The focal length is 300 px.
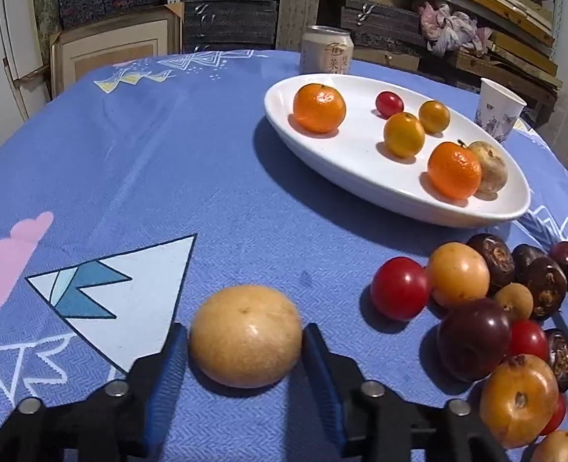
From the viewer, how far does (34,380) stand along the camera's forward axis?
0.315 feet

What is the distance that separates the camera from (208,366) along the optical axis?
104 millimetres

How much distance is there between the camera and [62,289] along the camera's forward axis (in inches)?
5.31

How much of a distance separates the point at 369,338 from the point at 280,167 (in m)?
0.142

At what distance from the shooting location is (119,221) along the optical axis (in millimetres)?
176

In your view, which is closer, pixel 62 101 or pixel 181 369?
pixel 181 369

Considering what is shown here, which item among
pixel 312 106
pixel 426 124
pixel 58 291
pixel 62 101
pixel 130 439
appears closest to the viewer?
pixel 130 439

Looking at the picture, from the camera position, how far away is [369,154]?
0.806 feet

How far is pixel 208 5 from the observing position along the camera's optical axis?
98.2 cm

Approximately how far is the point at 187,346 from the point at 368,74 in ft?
1.627

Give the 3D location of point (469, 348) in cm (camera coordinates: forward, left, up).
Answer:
(10.8, -8.4, -4.8)

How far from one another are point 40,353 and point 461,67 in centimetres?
149.1

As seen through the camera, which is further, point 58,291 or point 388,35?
point 388,35

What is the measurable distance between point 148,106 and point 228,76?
13.5 centimetres

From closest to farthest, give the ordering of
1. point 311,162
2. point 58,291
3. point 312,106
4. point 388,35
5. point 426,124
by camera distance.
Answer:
point 58,291
point 311,162
point 312,106
point 426,124
point 388,35

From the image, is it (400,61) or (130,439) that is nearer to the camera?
(130,439)

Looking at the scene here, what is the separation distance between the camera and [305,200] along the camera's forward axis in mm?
204

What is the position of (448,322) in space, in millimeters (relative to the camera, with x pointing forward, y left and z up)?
(120, -77, -39)

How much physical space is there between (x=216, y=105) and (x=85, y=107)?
18.3cm

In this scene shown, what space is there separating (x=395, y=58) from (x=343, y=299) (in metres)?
1.349

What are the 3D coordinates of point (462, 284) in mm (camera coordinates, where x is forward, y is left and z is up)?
(136, -94, -25)

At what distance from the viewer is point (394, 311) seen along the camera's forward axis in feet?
0.430

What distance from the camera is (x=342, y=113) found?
0.245 m
